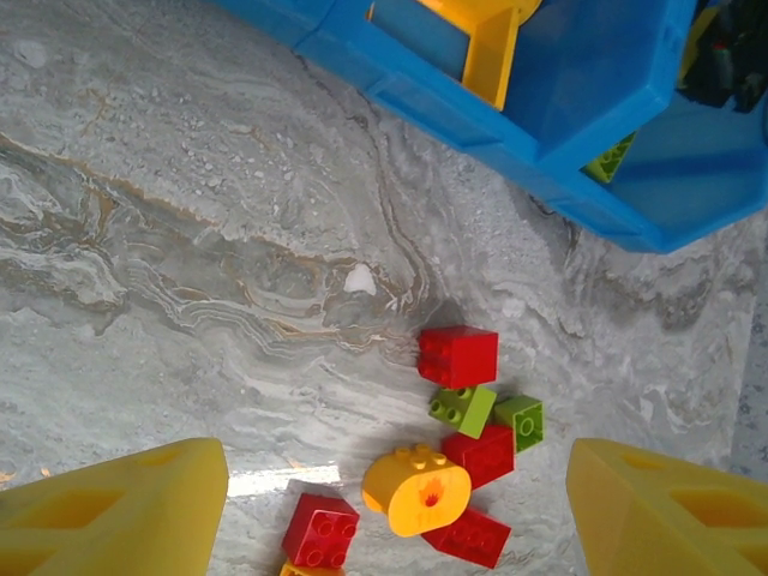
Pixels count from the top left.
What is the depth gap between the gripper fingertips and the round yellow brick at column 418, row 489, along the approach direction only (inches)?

5.1 inches.

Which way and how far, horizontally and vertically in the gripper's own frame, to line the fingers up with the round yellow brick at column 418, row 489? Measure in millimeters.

Right 14 millimeters and down 154 millimeters.

